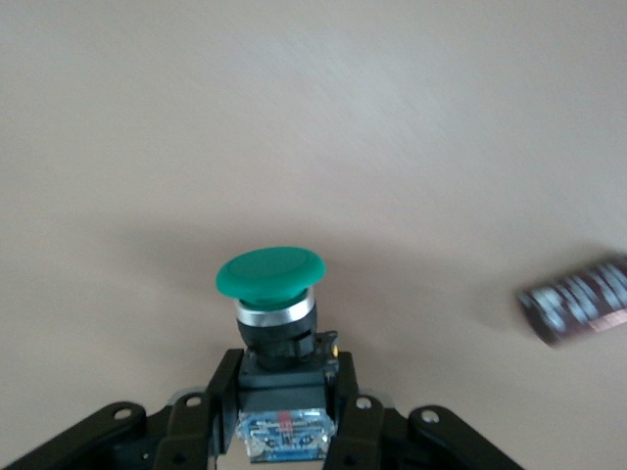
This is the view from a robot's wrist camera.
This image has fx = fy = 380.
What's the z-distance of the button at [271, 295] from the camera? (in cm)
Close to 12.4 cm.
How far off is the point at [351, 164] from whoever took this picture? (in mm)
Close to 194 mm.
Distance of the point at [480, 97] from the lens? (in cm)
Somewhere near 18.7 cm.
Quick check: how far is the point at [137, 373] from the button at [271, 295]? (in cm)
Roughly 13.9 cm.
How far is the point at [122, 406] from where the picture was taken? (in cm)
Estimated at 11.4 cm.
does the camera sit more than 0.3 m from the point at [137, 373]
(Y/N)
N
